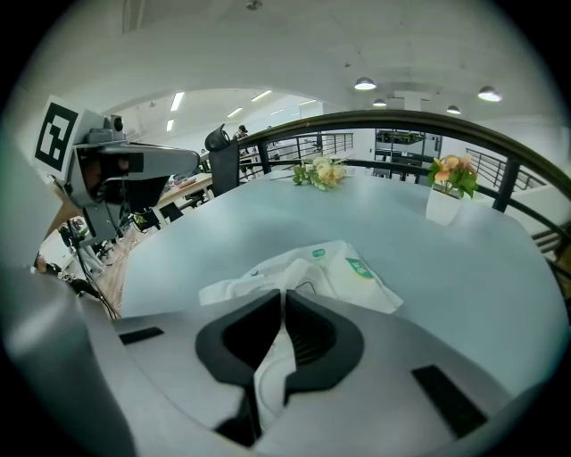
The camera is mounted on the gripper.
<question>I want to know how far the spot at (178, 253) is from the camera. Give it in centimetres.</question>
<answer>24.9</answer>
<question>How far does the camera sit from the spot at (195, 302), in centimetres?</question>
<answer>15.4</answer>
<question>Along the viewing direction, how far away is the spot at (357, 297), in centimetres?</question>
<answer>10.5</answer>
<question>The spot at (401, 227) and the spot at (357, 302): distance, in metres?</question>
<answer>0.192</answer>
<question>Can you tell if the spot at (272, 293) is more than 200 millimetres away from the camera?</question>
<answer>no</answer>
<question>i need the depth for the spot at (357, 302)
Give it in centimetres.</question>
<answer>10.8</answer>
